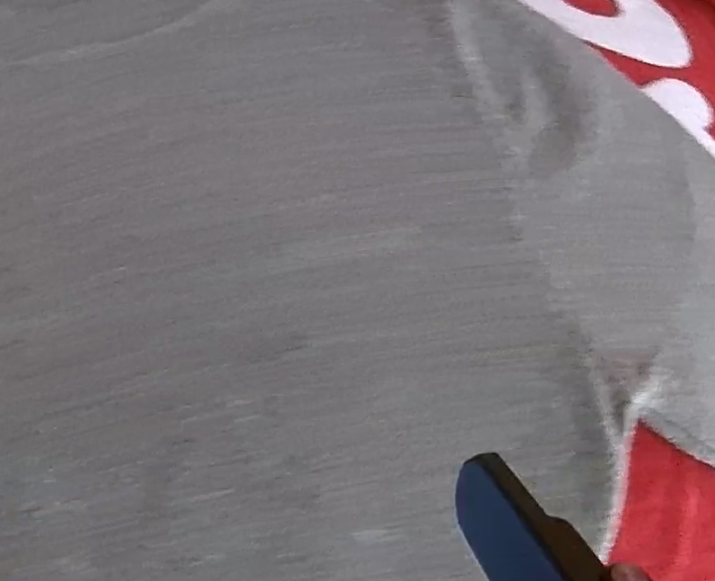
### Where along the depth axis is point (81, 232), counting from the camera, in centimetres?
~18 cm.

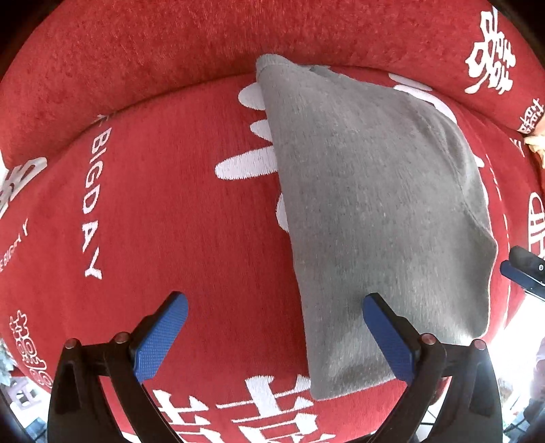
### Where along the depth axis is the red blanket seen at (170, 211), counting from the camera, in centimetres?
~18 cm.

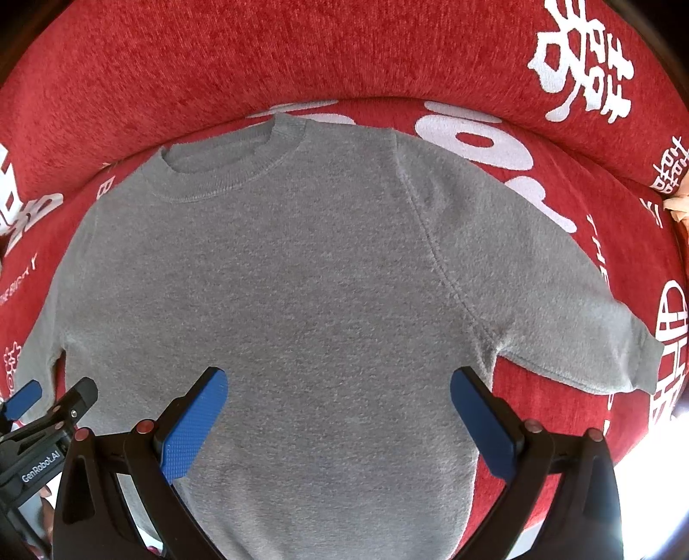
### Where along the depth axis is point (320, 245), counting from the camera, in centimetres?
~19 cm.

